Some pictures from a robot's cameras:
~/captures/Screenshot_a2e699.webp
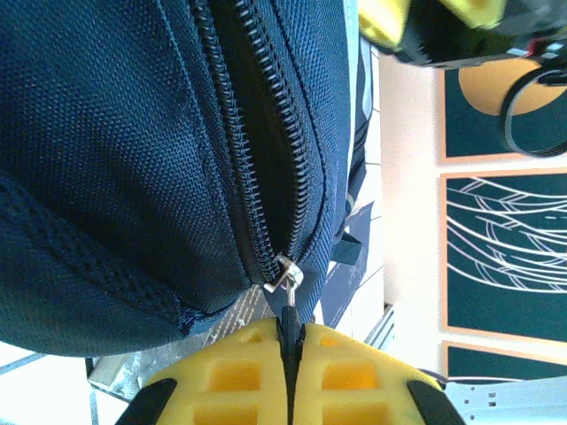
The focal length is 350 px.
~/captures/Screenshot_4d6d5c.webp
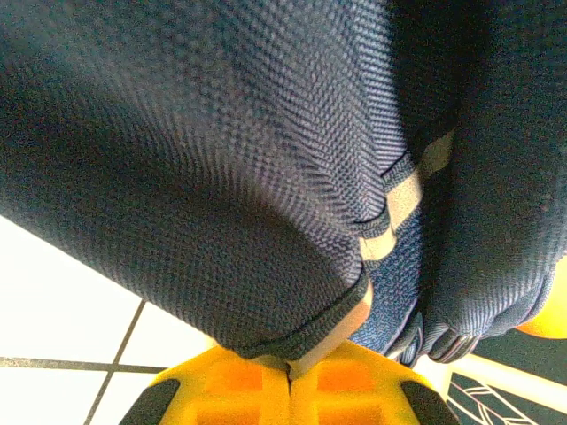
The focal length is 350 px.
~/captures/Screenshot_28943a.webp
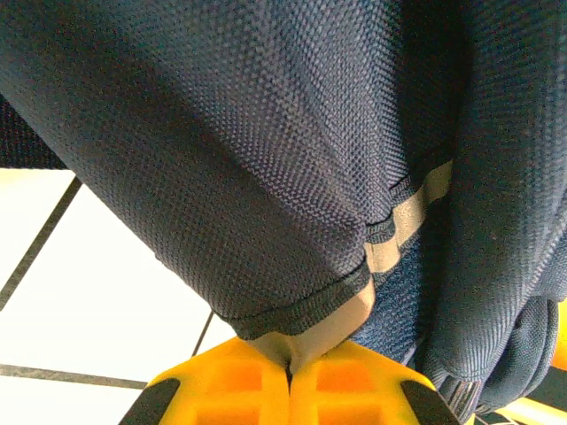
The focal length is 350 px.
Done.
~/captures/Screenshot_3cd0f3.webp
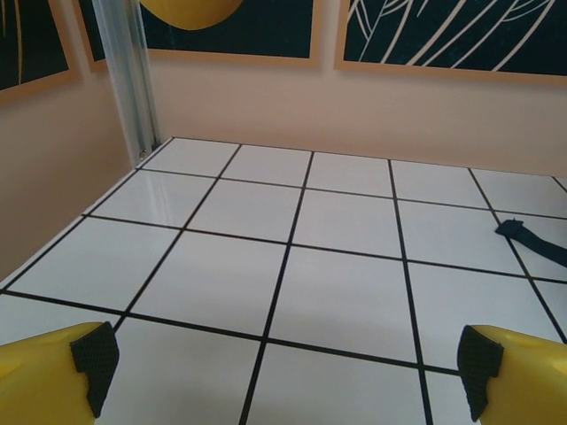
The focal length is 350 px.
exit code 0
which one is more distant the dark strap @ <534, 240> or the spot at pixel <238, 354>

the dark strap @ <534, 240>

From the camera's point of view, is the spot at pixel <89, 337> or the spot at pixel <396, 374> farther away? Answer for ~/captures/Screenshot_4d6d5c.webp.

the spot at pixel <89, 337>

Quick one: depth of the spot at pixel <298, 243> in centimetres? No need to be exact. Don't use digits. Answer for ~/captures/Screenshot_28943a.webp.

six centimetres

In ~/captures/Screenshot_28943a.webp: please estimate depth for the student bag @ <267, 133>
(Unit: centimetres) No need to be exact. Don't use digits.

six centimetres

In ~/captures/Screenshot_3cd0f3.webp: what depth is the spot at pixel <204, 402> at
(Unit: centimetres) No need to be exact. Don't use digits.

nineteen centimetres

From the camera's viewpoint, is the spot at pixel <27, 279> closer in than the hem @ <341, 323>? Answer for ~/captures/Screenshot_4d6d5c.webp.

no

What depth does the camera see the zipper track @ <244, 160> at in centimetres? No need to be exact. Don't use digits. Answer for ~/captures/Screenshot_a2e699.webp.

eight centimetres

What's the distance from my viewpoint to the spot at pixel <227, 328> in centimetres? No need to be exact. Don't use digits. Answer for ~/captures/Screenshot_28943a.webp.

twenty-one centimetres

